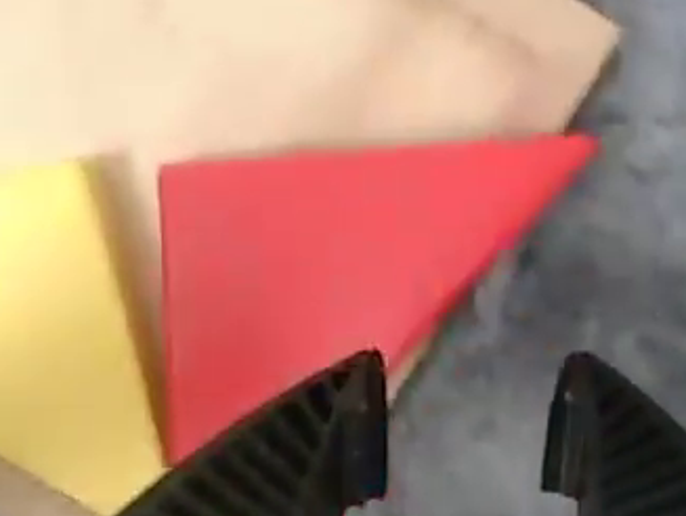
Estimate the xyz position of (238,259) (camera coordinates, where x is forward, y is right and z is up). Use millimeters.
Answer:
(168, -18, 0)

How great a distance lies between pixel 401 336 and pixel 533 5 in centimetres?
6.2

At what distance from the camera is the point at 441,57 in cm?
17.0

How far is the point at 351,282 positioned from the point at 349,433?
0.052m

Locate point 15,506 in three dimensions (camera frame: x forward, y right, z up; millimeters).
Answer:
(174, -57, -43)

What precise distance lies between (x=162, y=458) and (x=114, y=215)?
0.044 m

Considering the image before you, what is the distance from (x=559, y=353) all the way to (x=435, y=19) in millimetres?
64

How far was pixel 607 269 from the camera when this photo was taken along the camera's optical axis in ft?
0.550

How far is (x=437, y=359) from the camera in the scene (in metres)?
0.172

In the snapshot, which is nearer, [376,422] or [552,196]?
[376,422]

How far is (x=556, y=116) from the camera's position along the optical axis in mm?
163

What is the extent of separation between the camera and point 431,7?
0.170 metres

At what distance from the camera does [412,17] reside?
0.559 ft

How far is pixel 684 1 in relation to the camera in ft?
0.531

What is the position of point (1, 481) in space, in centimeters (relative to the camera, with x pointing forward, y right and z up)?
(17.4, -5.9, -3.9)

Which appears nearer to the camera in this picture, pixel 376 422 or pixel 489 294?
pixel 376 422

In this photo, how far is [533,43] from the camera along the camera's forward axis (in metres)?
0.164

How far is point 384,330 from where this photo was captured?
165 mm

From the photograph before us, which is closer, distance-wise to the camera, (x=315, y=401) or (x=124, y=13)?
(x=315, y=401)

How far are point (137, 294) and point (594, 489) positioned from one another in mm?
99

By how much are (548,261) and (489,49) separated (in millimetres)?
40
